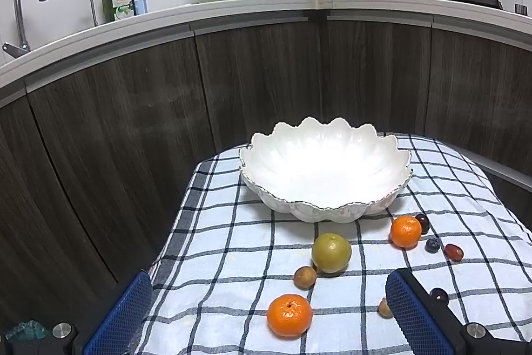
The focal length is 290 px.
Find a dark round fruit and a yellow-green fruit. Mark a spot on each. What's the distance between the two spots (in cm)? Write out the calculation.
Dark round fruit: at (454, 253), depth ≈ 31.0 cm
Yellow-green fruit: at (332, 251), depth ≈ 31.3 cm
Difference across the image ≈ 17.1 cm
Depth difference = 31.3 − 31.0 = 0.3 cm
Total distance = √(difference across the image² + depth difference²) = √(17.1² + 0.3²) = 17.1 cm
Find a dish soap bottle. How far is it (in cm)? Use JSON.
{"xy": [117, 3], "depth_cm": 73.5}
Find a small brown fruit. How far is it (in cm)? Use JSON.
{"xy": [304, 278], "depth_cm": 31.0}
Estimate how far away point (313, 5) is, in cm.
74.6
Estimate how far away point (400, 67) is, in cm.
67.6
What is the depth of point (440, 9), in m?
0.48
